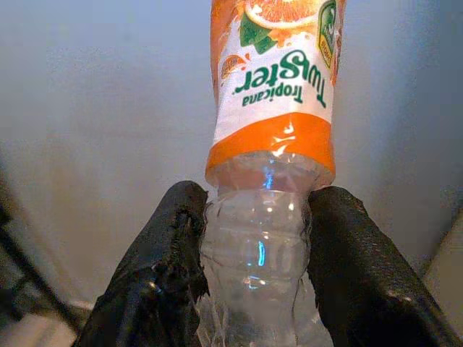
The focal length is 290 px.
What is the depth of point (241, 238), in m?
0.079
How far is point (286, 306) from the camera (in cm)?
8.0
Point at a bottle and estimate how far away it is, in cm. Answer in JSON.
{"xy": [273, 61], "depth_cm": 8.6}
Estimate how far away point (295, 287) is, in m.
0.080
